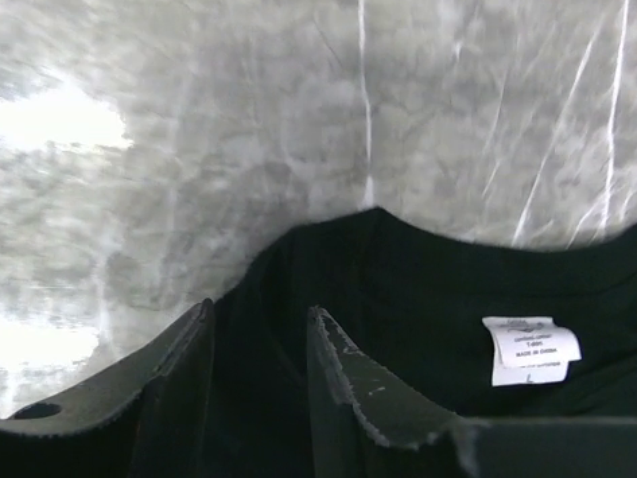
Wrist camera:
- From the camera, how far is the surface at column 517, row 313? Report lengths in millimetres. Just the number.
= 204
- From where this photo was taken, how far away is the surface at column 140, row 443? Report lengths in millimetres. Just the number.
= 74
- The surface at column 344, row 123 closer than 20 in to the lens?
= yes
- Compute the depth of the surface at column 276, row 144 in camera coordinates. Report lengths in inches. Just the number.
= 6.8
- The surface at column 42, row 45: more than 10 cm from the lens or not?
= yes
